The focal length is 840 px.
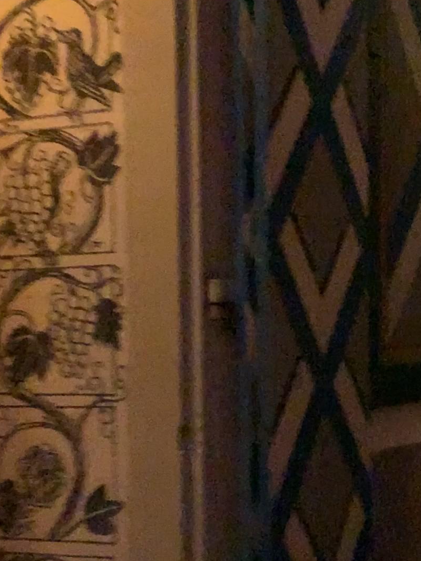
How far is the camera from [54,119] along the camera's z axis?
188cm

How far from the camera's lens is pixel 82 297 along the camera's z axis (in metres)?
1.83

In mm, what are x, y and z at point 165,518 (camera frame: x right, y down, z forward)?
(-92, 485, 1699)

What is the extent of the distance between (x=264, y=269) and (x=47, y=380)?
56 cm

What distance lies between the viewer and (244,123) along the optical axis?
5.54 feet

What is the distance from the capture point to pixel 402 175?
220cm

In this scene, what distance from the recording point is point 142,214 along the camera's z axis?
1.75 metres

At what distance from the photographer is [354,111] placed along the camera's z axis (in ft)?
6.29

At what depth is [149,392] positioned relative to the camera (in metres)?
1.72

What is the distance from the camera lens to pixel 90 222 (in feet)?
6.02

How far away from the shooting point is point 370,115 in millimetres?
2053

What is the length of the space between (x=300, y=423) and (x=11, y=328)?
0.68 m

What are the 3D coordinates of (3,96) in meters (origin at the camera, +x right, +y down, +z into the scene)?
(-0.47, -0.42, 1.94)

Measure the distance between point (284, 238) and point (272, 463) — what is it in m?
0.45

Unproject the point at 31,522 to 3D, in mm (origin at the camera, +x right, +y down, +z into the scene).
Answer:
(-397, 537, 1861)
